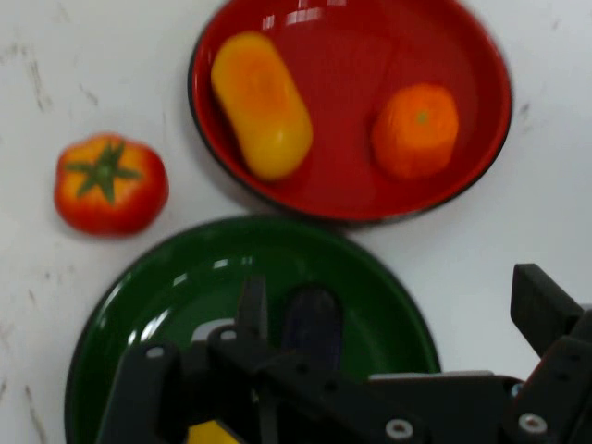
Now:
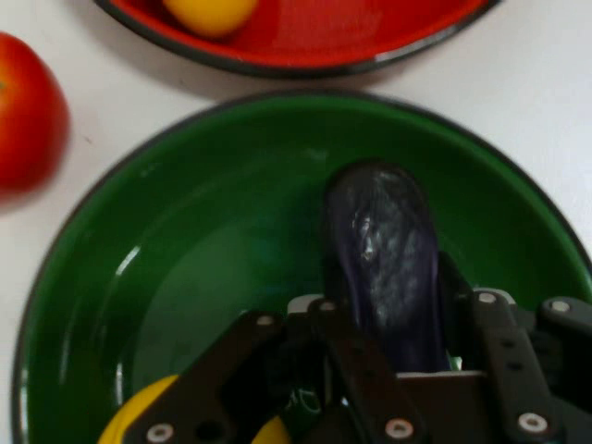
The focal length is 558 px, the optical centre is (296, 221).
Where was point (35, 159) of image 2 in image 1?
[141, 217]
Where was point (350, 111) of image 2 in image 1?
[327, 244]
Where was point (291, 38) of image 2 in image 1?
[310, 191]
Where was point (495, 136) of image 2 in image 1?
[414, 286]
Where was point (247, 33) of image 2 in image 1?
[285, 181]
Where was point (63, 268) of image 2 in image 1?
[135, 283]
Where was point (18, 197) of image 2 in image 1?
[122, 235]
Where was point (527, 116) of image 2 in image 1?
[437, 280]
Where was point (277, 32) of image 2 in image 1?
[302, 186]
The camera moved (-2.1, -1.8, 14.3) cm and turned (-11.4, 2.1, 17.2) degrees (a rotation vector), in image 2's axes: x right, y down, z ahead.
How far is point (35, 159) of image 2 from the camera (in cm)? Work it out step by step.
In image 1: (141, 217)
Lens distortion: small
Corrected for the turn = (141, 217) rotated by (11.4, -2.1, -17.2) degrees = (106, 156)
Disparity in x = 106 - 35 = 71 px
Pixels from centre = 106 - 296 = -190 px
Depth = (focal length * move right - pixels from centre * move ahead) / disparity = (558 * (-2.1) - (-190) * 14.3) / 71 = (-1171.8 - (-2717)) / 71 = 1545.2 / 71 = 21.8 cm
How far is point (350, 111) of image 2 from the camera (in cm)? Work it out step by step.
In image 1: (327, 244)
Lens distortion: small
Corrected for the turn = (327, 244) rotated by (11.4, -2.1, -17.2) degrees = (296, 127)
Disparity in x = 296 - 350 = -54 px
Pixels from centre = 296 - 296 = 0 px
Depth = (focal length * move right - pixels from centre * move ahead) / disparity = (558 * (-2.1) - 0 * 14.3) / (-54) = (-1171.8 - 0) / (-54) = -1171.8 / (-54) = 21.7 cm
